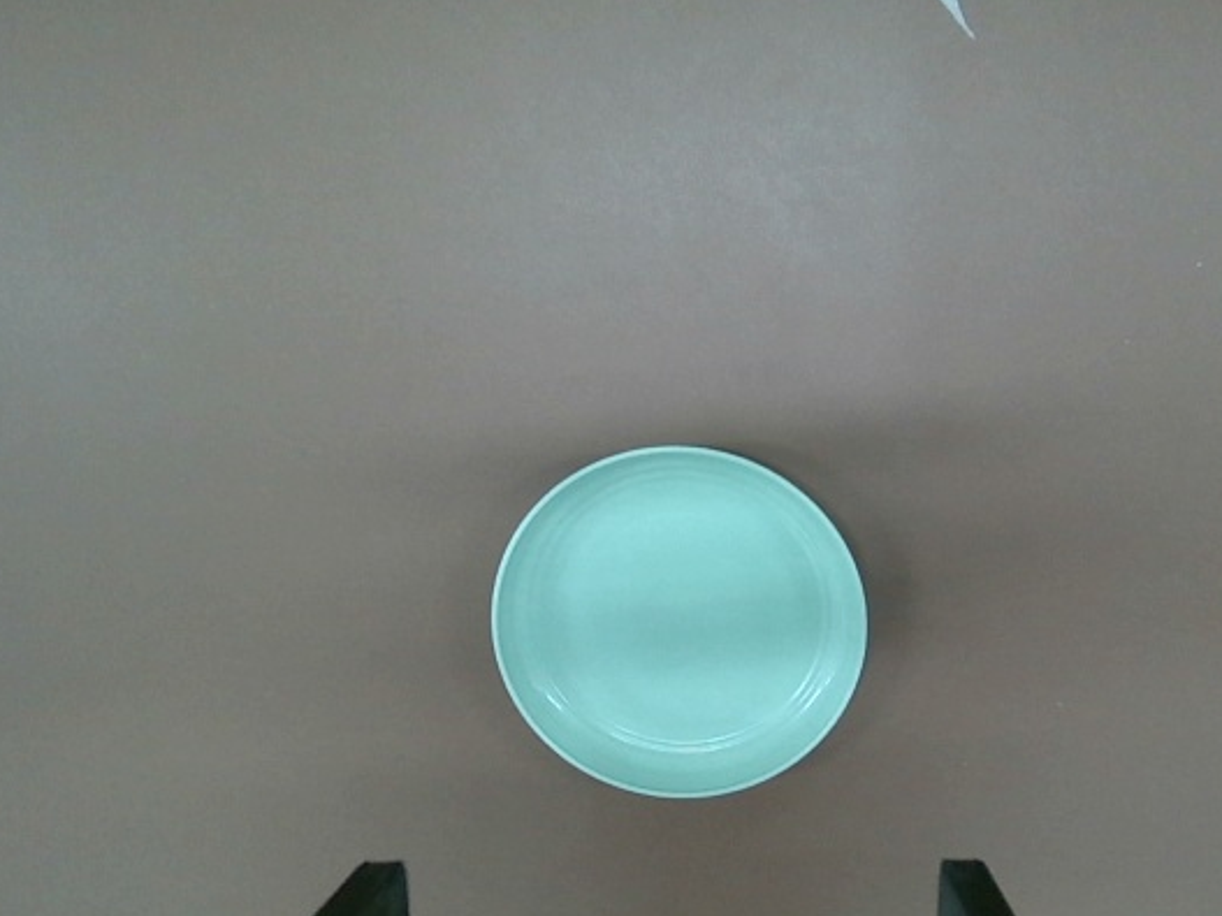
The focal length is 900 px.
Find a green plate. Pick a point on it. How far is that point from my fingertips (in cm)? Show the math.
Where the fingertips would meet: pixel (676, 880), depth ≈ 16.4 cm
Green plate: pixel (682, 599), depth ≈ 48.9 cm
Forward = object depth - fingertip depth = 48.9 - 16.4 = 32.5 cm
Right of the fingertips ≈ -1.7 cm
Down from the fingertips ≈ -3.0 cm
Distance = sqrt(forward^2 + right^2 + down^2) = sqrt(32.5^2 + (-1.7)^2 + (-3.0)^2) = 32.7 cm
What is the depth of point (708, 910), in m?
0.546
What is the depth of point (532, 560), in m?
0.475
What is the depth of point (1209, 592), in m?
0.490
